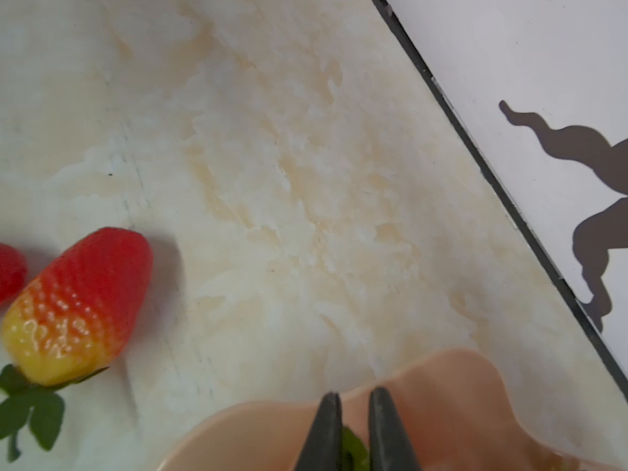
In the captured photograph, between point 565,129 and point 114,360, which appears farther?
point 565,129

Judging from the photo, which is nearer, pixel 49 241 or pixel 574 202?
pixel 49 241

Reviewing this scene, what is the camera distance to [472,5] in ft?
1.03

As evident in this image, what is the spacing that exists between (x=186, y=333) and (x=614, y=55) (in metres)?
0.33

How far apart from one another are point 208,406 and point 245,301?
46mm

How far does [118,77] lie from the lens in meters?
0.23

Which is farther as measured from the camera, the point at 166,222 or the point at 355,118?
the point at 355,118

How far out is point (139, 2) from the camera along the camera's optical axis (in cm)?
25.5

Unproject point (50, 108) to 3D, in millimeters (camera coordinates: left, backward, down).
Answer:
(137, -204, -63)

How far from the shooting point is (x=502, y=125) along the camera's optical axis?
0.32 meters

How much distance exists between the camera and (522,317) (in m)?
0.25

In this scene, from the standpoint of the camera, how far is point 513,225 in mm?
285

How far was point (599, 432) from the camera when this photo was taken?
229 millimetres

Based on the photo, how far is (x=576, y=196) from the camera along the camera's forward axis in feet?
0.92

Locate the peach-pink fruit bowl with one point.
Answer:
(244, 432)

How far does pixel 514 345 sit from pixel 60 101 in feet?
1.00

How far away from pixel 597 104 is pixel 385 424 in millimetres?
298

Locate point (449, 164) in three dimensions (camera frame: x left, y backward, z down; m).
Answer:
(-0.116, -0.292, -0.057)
